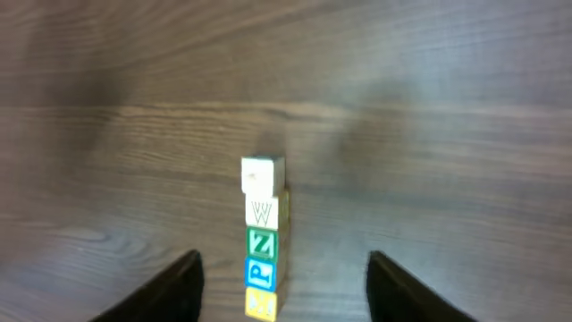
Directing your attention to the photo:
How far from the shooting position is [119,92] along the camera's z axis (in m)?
0.323

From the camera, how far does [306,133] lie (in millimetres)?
256

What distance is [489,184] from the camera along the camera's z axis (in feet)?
0.703

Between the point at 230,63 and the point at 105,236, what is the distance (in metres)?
0.277

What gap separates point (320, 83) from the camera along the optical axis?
24.5 centimetres

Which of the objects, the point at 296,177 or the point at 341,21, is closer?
the point at 341,21

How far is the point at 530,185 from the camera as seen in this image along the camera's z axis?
0.206 m

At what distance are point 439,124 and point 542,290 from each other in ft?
0.472

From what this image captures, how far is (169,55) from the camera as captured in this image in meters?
0.293

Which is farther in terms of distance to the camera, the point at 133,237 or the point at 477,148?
the point at 133,237

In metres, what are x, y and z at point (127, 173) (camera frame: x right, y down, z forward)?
(-0.183, 0.017, 0.338)

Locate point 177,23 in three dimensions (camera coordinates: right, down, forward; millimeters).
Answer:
(-104, -134, 284)

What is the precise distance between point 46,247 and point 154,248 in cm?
20.7

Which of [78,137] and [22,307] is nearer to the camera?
[78,137]

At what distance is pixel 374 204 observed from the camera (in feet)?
0.805

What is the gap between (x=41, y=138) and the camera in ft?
1.250

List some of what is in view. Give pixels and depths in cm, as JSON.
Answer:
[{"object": "pale yellow block", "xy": [260, 305], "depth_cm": 26.6}, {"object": "whitish block", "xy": [264, 174], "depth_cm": 24.2}]

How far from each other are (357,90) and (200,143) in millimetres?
162
